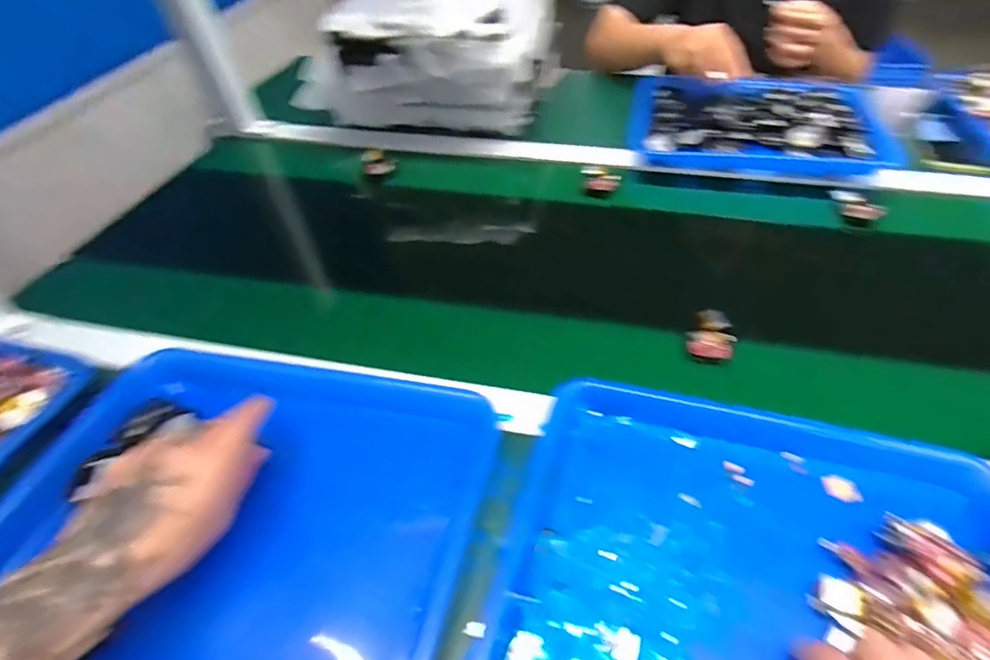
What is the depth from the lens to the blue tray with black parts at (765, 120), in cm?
73.0
